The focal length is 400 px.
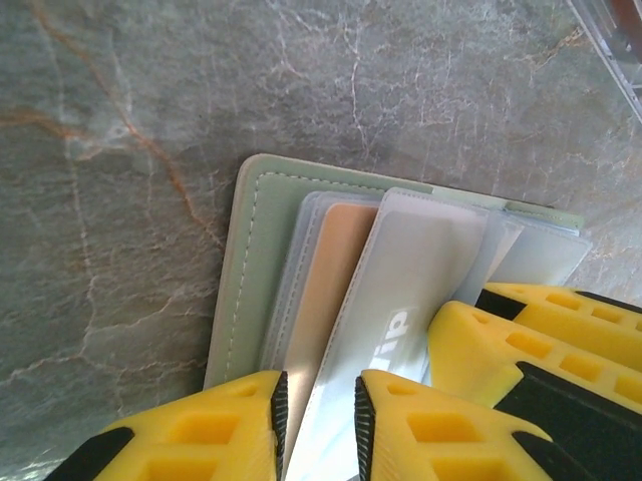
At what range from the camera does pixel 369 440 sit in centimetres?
7.6

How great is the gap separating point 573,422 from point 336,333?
5.5 centimetres

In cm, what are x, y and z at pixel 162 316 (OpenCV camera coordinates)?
(-3.2, 1.5, 8.1)

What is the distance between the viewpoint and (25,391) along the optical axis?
0.071 m

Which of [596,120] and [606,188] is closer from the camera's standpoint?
[596,120]

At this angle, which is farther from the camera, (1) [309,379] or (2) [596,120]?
(2) [596,120]

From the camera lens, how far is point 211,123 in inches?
2.83

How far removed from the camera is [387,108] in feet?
0.309

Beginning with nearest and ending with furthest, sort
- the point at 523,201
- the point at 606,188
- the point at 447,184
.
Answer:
the point at 447,184
the point at 523,201
the point at 606,188

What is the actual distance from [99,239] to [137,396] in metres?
0.038

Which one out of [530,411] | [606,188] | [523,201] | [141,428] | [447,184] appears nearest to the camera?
[141,428]

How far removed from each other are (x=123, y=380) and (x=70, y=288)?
0.96 inches

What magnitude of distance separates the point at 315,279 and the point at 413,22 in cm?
6.2

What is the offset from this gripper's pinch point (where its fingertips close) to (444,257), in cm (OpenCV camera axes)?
(3.7, -3.0, 2.3)

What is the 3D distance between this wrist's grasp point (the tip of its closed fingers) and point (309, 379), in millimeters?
8

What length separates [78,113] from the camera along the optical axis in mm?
60

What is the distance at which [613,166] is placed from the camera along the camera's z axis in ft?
0.600

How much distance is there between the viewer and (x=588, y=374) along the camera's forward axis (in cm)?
9.5

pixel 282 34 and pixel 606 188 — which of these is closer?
pixel 282 34

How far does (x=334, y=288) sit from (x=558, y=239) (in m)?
0.110

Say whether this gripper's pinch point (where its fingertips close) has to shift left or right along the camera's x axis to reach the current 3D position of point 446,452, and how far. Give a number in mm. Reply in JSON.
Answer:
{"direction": "right", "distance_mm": 18}

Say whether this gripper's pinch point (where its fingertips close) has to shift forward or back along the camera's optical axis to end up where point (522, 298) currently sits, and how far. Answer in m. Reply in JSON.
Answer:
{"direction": "forward", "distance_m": 0.035}

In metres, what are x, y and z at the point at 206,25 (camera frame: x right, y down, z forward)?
(-0.018, -0.036, 0.065)

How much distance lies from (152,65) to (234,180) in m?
0.025

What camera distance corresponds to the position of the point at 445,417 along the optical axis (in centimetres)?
7.0

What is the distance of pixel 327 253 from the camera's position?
8.8 centimetres

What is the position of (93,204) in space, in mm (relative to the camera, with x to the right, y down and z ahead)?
(-37, -6, 66)
